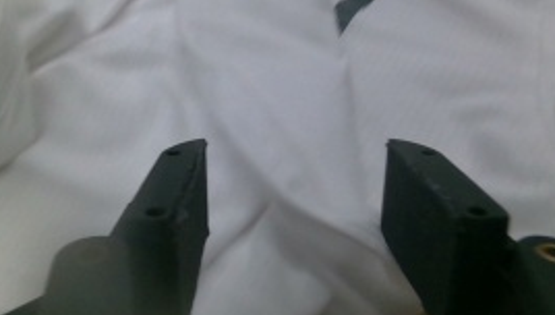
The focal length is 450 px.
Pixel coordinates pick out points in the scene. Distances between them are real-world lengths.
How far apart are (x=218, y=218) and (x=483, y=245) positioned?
0.096m

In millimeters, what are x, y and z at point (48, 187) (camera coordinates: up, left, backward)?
(-11, 85, -164)

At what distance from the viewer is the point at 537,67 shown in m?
0.192

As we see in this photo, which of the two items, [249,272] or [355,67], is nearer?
[249,272]

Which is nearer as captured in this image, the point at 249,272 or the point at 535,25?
the point at 249,272

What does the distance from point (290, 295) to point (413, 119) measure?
88 millimetres

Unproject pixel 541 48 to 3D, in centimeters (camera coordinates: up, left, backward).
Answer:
(4.7, -11.3, -19.6)

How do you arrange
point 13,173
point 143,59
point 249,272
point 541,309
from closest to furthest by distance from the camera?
point 541,309 < point 249,272 < point 13,173 < point 143,59

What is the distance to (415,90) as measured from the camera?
0.607 ft

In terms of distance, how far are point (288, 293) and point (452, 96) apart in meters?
0.108

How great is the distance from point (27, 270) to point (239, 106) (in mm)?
93

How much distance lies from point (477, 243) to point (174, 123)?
131 millimetres

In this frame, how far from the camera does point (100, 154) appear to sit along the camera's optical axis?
17.1cm

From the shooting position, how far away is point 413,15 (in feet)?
0.696

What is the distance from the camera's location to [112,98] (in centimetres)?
18.4

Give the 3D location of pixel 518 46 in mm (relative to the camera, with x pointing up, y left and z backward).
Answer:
(48, -105, -199)

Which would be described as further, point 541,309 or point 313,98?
point 313,98

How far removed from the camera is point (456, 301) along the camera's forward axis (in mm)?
74

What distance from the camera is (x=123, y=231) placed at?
0.070 meters

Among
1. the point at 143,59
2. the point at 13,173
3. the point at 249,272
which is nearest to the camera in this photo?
the point at 249,272

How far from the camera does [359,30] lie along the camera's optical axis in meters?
0.207

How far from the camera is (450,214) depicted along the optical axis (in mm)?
72

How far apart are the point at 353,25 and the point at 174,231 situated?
0.163 metres
